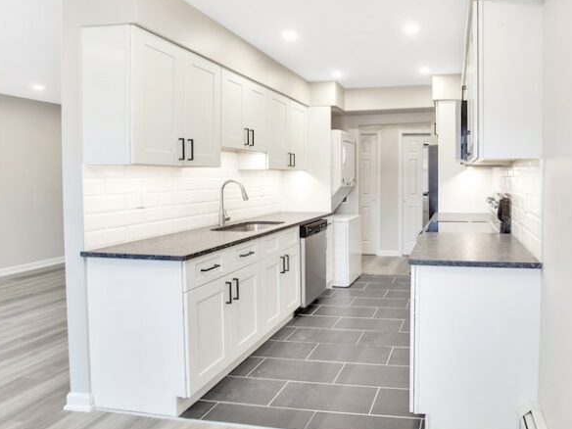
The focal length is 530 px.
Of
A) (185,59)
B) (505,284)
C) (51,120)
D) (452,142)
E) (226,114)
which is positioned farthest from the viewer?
(51,120)

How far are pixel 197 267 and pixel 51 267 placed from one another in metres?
5.72

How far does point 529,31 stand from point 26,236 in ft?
23.4

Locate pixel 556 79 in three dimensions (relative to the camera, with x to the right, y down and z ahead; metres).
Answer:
(1.06, -0.53, 1.99)

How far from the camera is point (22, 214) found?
750 cm

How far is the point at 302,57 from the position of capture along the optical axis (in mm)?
4886

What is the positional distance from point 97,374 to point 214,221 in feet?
5.76

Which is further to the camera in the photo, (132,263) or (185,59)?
(185,59)

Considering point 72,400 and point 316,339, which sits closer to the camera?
point 72,400

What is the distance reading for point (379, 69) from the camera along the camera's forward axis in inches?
213

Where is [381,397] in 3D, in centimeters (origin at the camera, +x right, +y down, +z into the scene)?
(55, 106, 303)

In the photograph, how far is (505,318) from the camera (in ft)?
7.71

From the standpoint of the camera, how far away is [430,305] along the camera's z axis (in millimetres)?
2443

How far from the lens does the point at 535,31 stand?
7.63 feet

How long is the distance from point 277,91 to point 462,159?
218 centimetres

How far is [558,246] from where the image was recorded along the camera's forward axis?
1.92 meters

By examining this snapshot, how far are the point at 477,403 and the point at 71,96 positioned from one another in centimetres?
260

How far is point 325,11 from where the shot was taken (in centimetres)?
355

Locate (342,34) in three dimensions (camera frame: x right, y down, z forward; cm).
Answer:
(45, -142, 413)

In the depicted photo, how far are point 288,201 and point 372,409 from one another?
3.53 meters

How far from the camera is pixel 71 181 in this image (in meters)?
2.94

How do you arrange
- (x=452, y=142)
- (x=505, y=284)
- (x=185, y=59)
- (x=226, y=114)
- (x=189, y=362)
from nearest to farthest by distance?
(x=505, y=284) → (x=189, y=362) → (x=185, y=59) → (x=226, y=114) → (x=452, y=142)

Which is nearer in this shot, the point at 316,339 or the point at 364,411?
the point at 364,411
